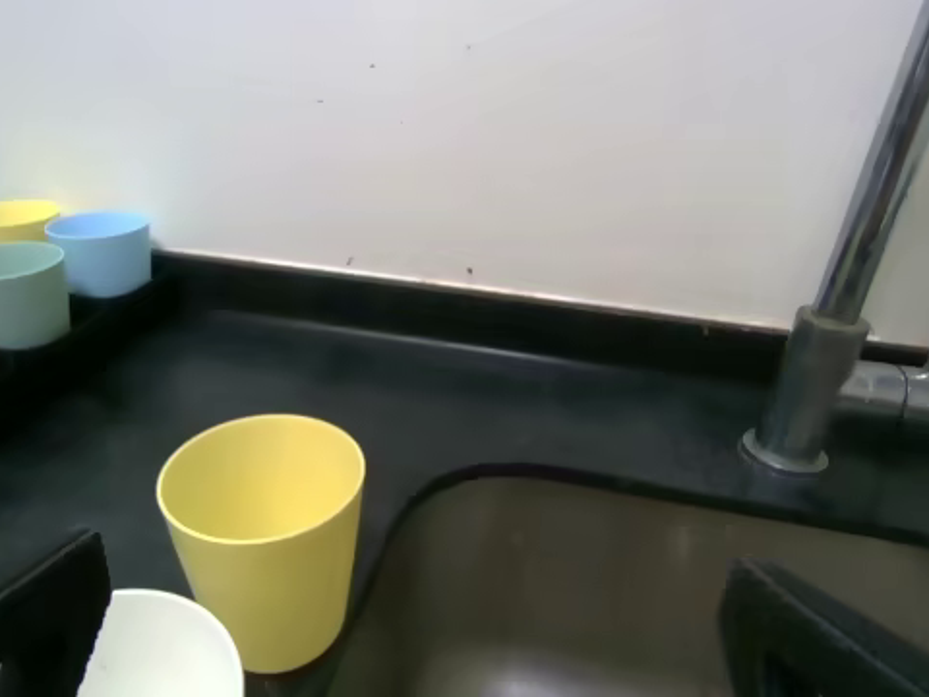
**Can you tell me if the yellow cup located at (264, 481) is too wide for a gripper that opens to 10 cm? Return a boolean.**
false

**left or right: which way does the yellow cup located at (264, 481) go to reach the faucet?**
right

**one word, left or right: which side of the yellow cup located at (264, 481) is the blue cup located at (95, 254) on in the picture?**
left

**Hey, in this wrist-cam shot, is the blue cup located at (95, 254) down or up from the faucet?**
up

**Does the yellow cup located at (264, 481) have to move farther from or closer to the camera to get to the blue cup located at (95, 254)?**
farther

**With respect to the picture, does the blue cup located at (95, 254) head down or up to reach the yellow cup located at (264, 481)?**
down

